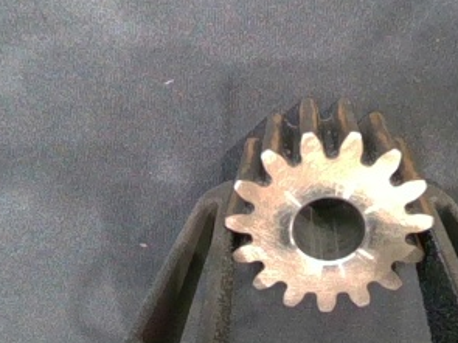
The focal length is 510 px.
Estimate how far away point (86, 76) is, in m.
0.112
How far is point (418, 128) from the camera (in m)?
0.115
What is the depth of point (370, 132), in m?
0.103
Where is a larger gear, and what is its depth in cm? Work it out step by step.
Position in the image: (326, 225)
Opposite edges: (295, 304), (365, 119)
Apparent span = sqrt((365 - 295)**2 + (304 - 119)**2) = 198 px
Actual span ~ 4.3 cm
Depth = focal length * actual span / apparent span = 510 * 4.3 / 198 = 11.1 cm
